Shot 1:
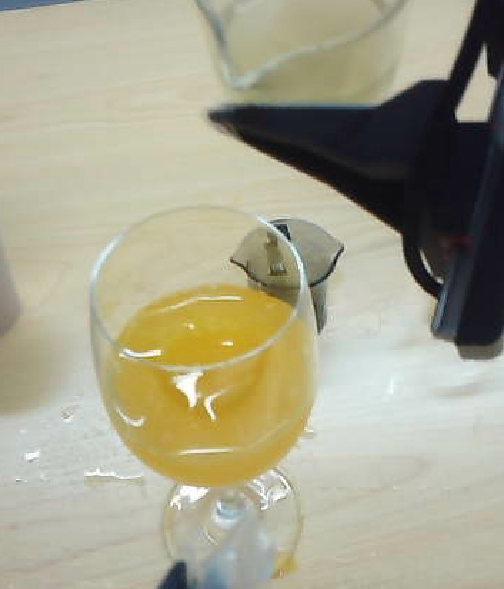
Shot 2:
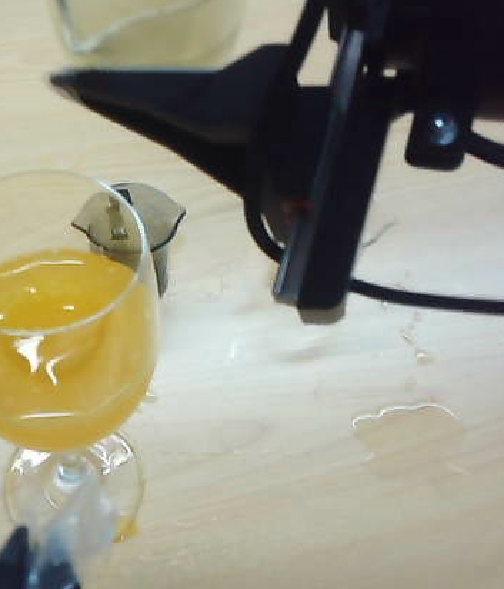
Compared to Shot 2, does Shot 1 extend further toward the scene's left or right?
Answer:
Left.
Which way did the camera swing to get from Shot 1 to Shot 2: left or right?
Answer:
Right.
